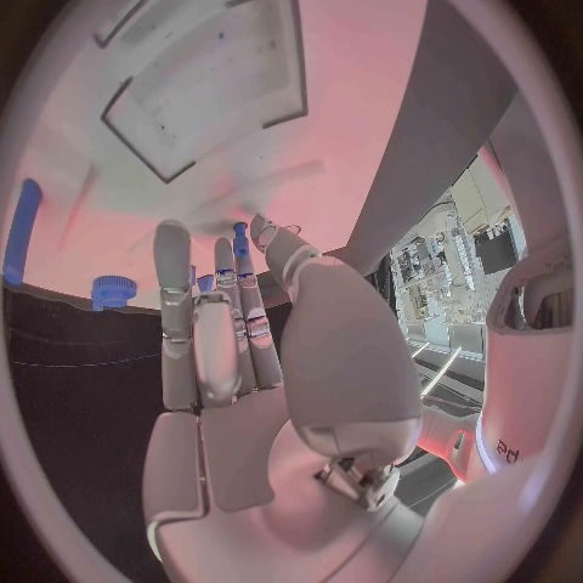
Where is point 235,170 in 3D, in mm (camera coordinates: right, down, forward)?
(-29, -56, 82)

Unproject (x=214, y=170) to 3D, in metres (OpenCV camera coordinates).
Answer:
(-0.040, -0.054, 0.077)

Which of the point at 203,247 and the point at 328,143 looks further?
the point at 203,247

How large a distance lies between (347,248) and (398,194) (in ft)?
0.398

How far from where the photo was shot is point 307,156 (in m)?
0.085

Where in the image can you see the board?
(194, 97)

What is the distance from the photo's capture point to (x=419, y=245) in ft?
8.654

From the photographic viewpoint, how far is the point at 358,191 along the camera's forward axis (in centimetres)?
12.6

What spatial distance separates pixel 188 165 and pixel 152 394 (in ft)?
3.012

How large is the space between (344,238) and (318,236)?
52 mm

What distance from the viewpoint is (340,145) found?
0.267 feet

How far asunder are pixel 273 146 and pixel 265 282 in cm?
26.0

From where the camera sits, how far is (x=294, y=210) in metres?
0.131

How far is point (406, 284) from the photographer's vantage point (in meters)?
3.270

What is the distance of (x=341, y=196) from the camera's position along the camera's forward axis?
128mm

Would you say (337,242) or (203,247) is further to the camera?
(337,242)

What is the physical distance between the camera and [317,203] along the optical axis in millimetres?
130

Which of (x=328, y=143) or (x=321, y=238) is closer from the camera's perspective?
(x=328, y=143)
